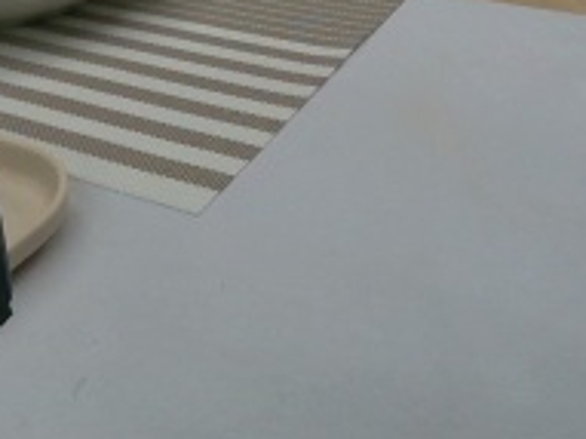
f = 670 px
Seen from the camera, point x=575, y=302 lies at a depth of 19.7 centimeters.
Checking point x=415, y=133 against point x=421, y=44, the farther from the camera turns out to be point x=421, y=44.
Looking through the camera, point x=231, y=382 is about 17.4 centimeters away.
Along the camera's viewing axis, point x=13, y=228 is 21.7 centimeters out.
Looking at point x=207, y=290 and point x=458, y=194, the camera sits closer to point x=207, y=290.
